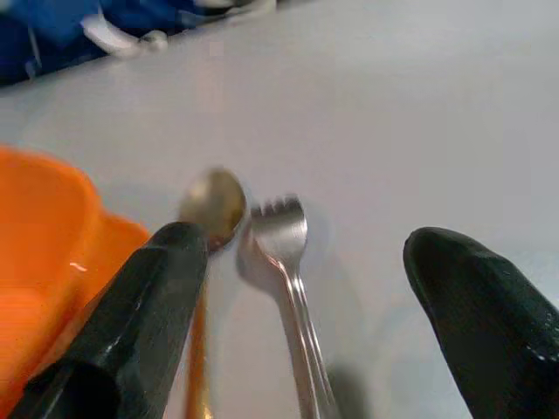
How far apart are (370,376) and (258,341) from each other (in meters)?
0.046

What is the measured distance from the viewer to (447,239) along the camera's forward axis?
0.287 feet

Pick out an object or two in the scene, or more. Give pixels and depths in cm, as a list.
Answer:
- spoon (212,201): 21.0 cm

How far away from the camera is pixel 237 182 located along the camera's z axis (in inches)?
8.70

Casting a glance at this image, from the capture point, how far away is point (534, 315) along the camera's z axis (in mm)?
62

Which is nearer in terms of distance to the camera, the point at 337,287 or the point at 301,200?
the point at 337,287

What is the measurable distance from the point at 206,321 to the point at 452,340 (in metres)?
0.109

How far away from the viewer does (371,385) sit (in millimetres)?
124

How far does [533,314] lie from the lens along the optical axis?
6.2 centimetres

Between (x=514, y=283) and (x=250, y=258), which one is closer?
(x=514, y=283)

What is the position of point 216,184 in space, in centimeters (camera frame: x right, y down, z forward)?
(-4.1, -1.5, 22.0)

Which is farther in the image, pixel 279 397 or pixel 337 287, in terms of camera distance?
pixel 337 287

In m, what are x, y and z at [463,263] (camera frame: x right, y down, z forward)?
(0.040, 0.012, 0.078)

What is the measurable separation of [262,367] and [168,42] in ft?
1.865

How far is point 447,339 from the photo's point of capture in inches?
3.24

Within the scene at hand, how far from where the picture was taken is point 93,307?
0.064 metres

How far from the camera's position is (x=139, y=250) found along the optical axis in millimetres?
79

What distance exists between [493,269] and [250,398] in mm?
99
